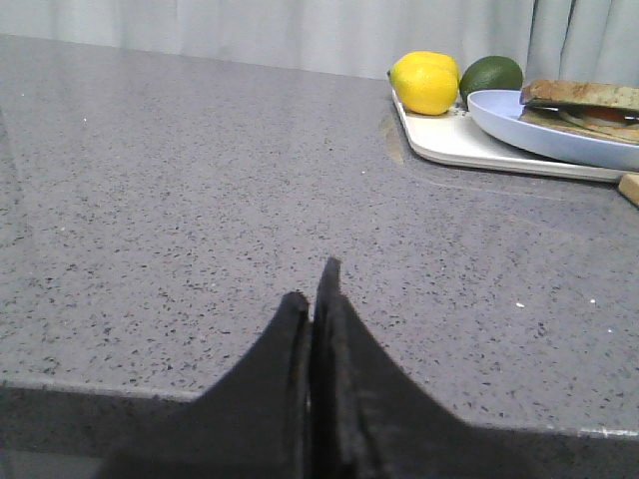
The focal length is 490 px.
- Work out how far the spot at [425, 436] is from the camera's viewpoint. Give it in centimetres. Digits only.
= 6.4
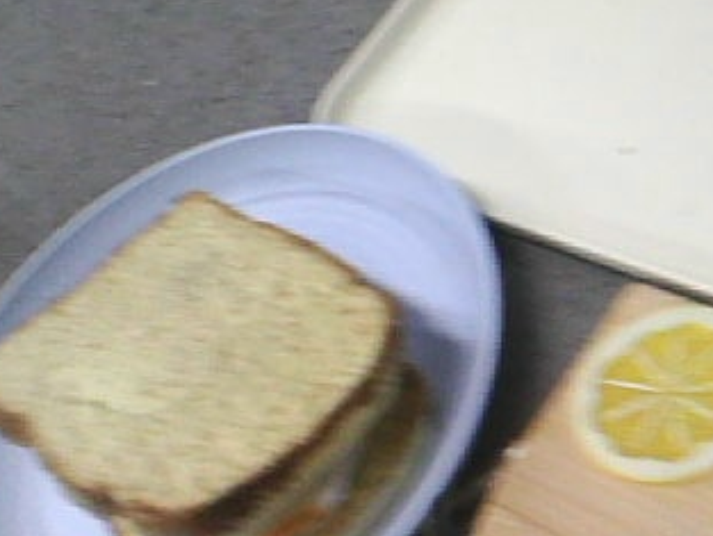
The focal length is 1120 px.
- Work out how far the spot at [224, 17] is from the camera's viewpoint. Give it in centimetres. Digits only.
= 55.3
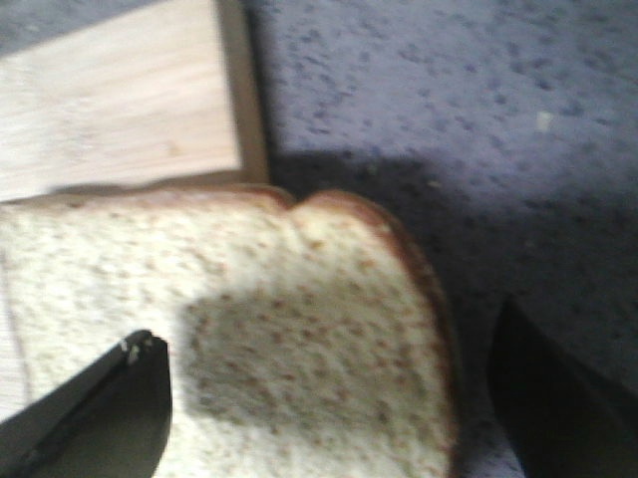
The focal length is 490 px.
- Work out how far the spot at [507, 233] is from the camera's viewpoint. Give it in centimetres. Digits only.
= 13.0
